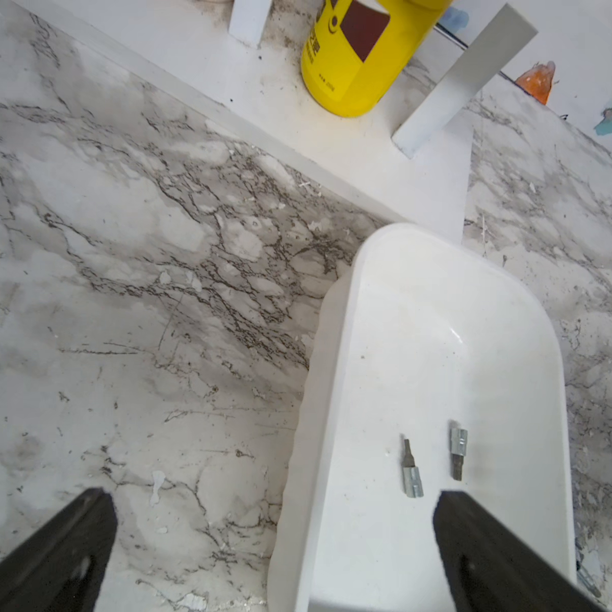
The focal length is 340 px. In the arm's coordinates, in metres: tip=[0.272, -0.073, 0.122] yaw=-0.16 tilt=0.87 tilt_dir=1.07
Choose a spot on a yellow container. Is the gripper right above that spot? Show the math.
Yellow container: pixel (368, 34)
Going straight down, the gripper lands at: (200, 472)
Error right in the picture ≈ 0.076 m
Error up in the picture ≈ 0.246 m
Picture right, in the arm's axes = (cos(yaw), sin(yaw)) = (cos(-0.16), sin(-0.16)) = (0.987, -0.159)
Picture up, in the arm's axes = (-sin(yaw), cos(yaw)) = (0.159, 0.987)
Move = error right · picture right + error up · picture up = 0.076 · (0.987, -0.159) + 0.246 · (0.159, 0.987) = (0.114, 0.231) m
Goal = tip + move = (0.272, -0.073) + (0.114, 0.231) = (0.386, 0.158) m
Length of the move = √(0.114² + 0.231²) = 0.258 m
Lined up (within 0.02 m)? 0.258 ≥ 0.02, so no
